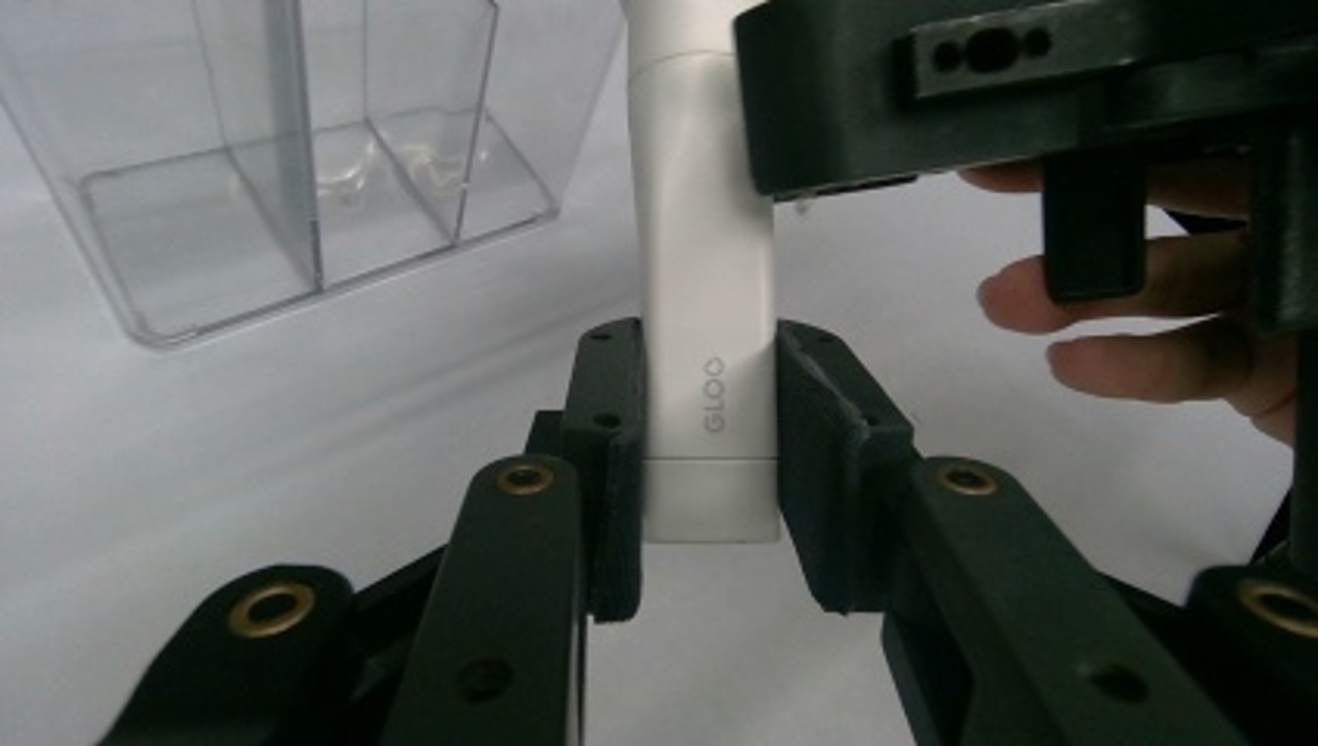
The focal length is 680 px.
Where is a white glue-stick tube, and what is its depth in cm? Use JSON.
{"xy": [700, 209], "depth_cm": 8.9}
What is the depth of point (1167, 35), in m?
0.076
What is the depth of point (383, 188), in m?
0.169
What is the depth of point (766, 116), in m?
0.089
